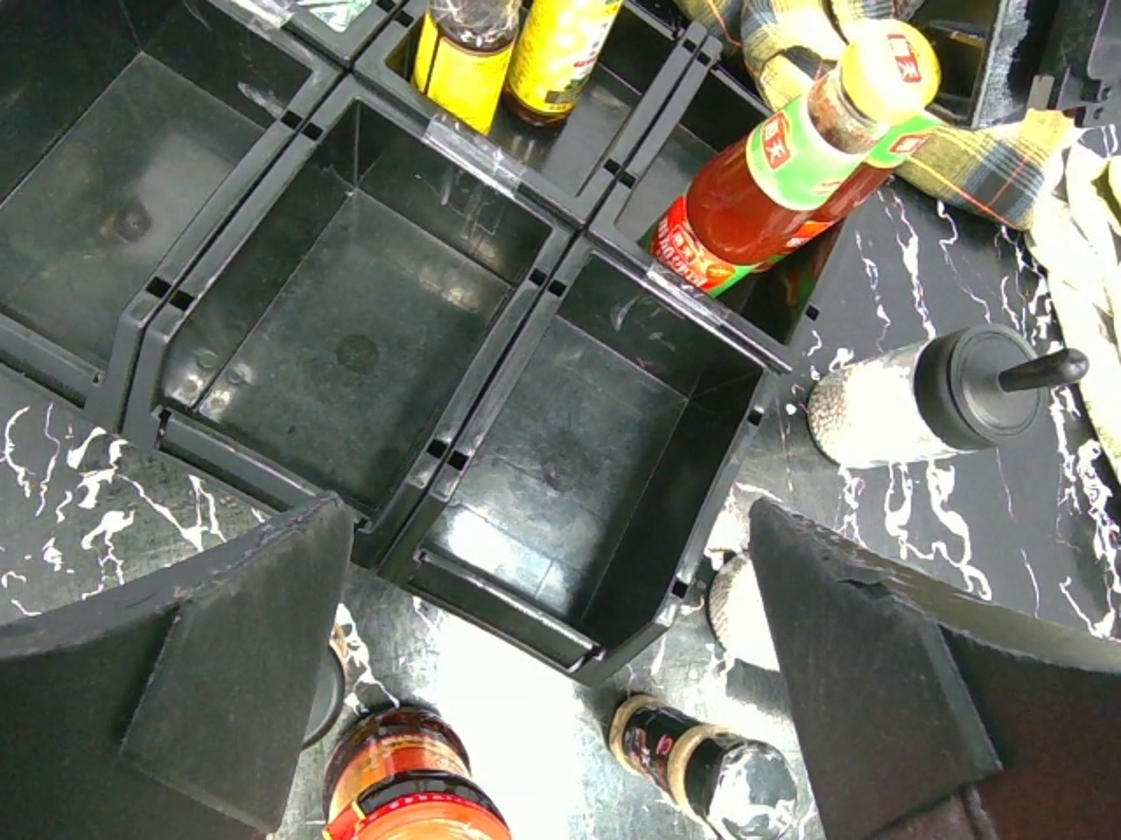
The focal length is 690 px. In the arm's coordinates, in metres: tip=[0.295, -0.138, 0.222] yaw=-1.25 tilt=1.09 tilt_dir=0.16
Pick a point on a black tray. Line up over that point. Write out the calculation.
Black tray: at (563, 524)
Where the gripper would land: (437, 540)
Gap right in the picture ≈ 0.066 m
Gap up in the picture ≈ 0.010 m
Picture right, in the arm's axes = (cos(yaw), sin(yaw)) = (cos(-1.25), sin(-1.25)) = (0.315, -0.949)
Picture up, in the arm's axes = (-sin(yaw), cos(yaw)) = (0.949, 0.315)
Move = gap right × picture right + gap up × picture up = 0.066 × (0.315, -0.949) + 0.010 × (0.949, 0.315) = (0.030, -0.059) m
Target = tip + move = (0.295, -0.138) + (0.030, -0.059) = (0.325, -0.197) m
Length of the move = √(0.030² + (-0.059)²) = 0.066 m
Already lined up (within 0.02 m)? 0.066 ≥ 0.02, so no
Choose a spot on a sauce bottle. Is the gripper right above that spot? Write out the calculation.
Sauce bottle: at (764, 184)
Where the gripper would land: (437, 540)
Gap right in the picture ≈ 0.108 m
Gap up in the picture ≈ 0.141 m
Picture right, in the arm's axes = (cos(yaw), sin(yaw)) = (cos(-1.25), sin(-1.25)) = (0.315, -0.949)
Picture up, in the arm's axes = (-sin(yaw), cos(yaw)) = (0.949, 0.315)
Move = gap right × picture right + gap up × picture up = 0.108 × (0.315, -0.949) + 0.141 × (0.949, 0.315) = (0.168, -0.058) m
Target = tip + move = (0.295, -0.138) + (0.168, -0.058) = (0.463, -0.196) m
Length of the move = √(0.168² + (-0.058)²) = 0.178 m
Lined up (within 0.02 m)? 0.178 ≥ 0.02, so no
